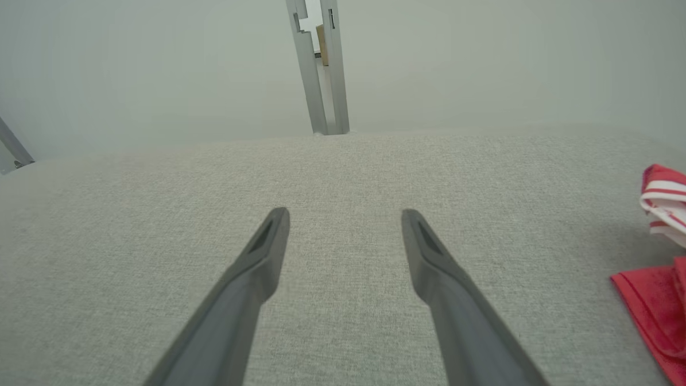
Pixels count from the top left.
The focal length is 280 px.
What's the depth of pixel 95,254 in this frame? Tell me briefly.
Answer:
Somewhere near 25.2 cm.
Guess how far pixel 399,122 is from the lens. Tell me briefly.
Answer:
Around 67.2 cm.
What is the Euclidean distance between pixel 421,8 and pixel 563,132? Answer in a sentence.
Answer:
I get 34.8 cm.
